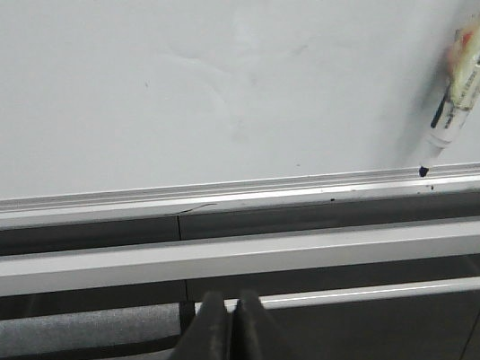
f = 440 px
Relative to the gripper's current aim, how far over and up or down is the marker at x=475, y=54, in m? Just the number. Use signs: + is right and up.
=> (0.122, 0.061)
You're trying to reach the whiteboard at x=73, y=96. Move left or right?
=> left
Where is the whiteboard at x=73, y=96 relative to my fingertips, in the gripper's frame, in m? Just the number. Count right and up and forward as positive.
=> (-0.079, 0.040, 0.138)
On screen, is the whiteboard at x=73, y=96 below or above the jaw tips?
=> above
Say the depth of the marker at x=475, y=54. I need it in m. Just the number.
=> 0.218
